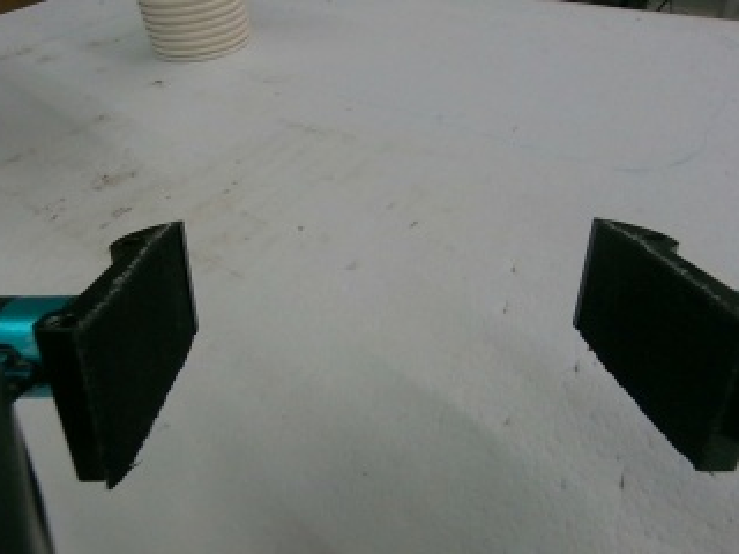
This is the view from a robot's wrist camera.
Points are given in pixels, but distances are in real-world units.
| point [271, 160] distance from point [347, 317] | 108 millimetres. |
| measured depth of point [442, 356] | 153 millimetres. |
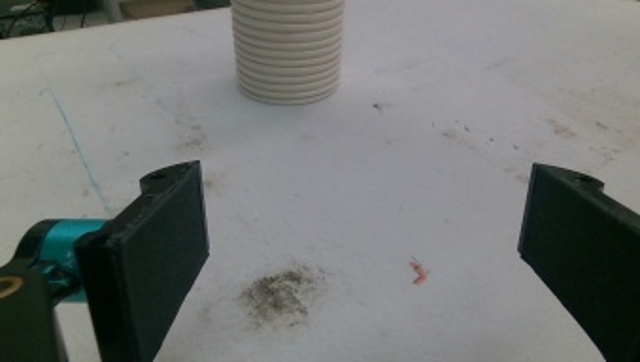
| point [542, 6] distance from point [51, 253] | 587 millimetres. |
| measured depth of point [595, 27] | 444 millimetres. |
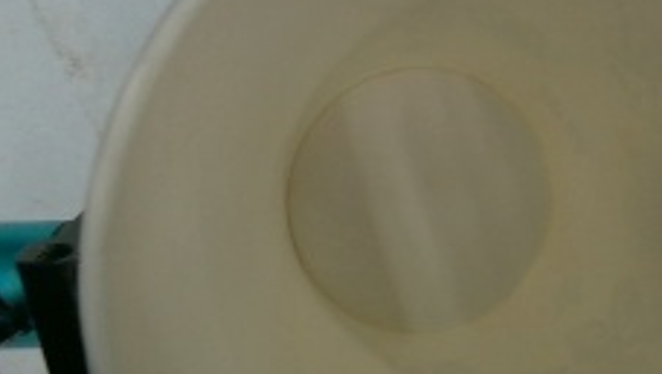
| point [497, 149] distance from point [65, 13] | 87 millimetres. |
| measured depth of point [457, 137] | 98 millimetres. |
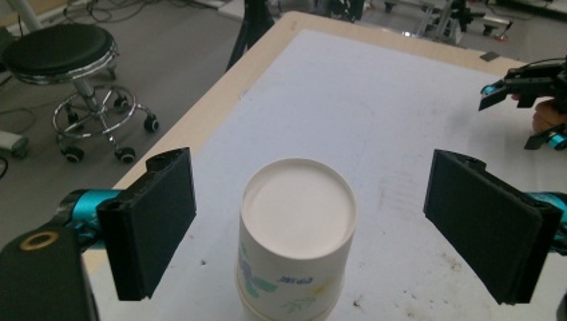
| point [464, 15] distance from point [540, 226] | 1956 millimetres. |
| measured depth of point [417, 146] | 410 millimetres. |
